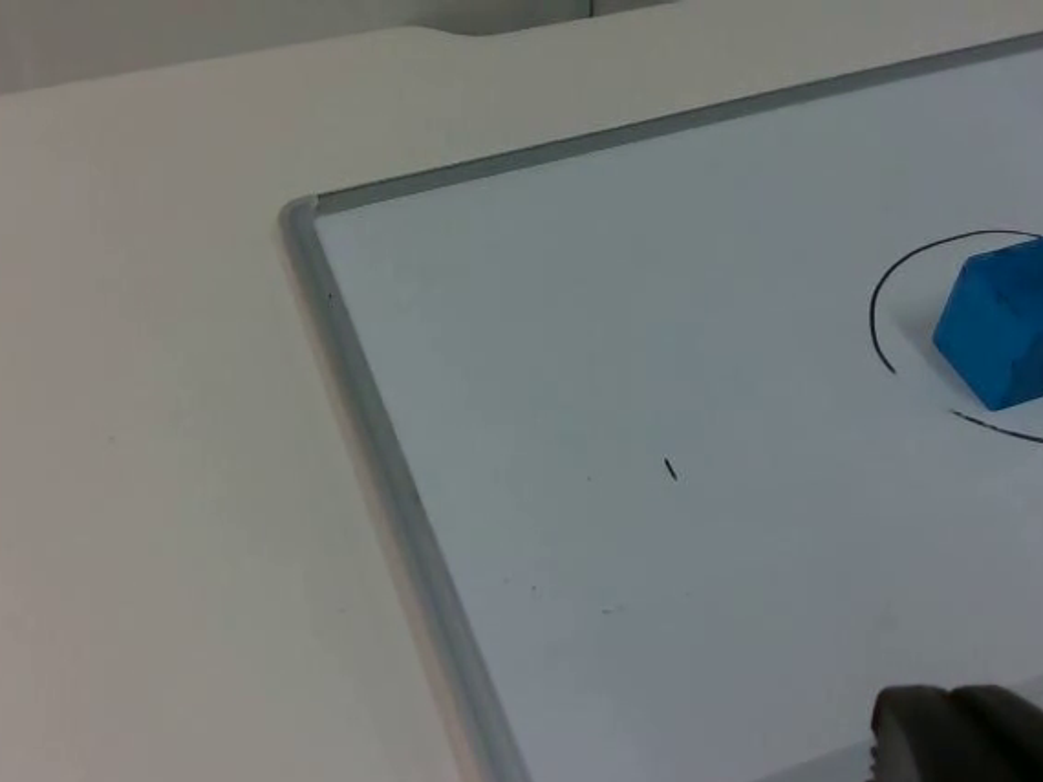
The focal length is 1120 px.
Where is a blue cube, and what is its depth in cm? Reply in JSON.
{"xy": [1009, 330], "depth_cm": 47.9}
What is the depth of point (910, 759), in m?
0.103
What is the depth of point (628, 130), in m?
0.644
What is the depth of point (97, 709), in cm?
41.3
